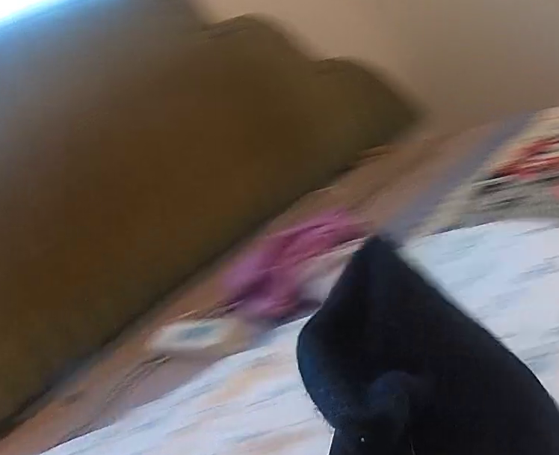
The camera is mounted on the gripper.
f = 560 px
Input: Estimate the distance between the camera and the point at (188,4). I need it in metres. Roughly is fine. Number only.
Output: 1.5
Input: Where along the depth axis is the point at (288,70), counting from the camera (metres)? Roughly is fine. Number only.
Output: 1.6
Input: camera to the point at (379,74) distance pls
I need it in metres. Roughly is fine. Number only.
Output: 1.9
